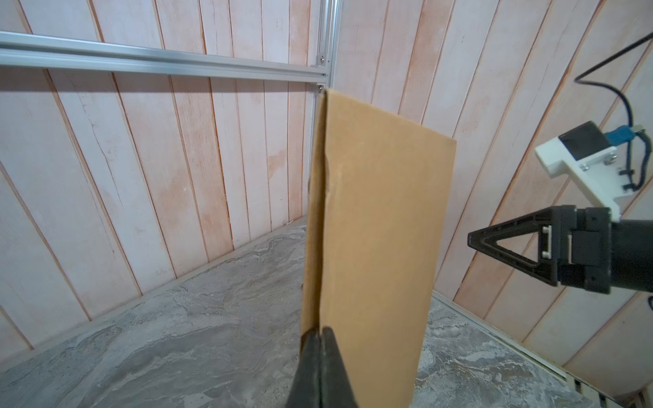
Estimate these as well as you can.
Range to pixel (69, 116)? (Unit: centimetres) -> 31 centimetres
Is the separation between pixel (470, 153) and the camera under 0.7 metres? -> yes
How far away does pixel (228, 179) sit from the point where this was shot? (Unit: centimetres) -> 51 centimetres
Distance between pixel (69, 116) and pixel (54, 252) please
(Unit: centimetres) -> 19 centimetres
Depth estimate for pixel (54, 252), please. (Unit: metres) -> 0.34 metres
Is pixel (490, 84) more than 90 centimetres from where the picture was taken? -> no
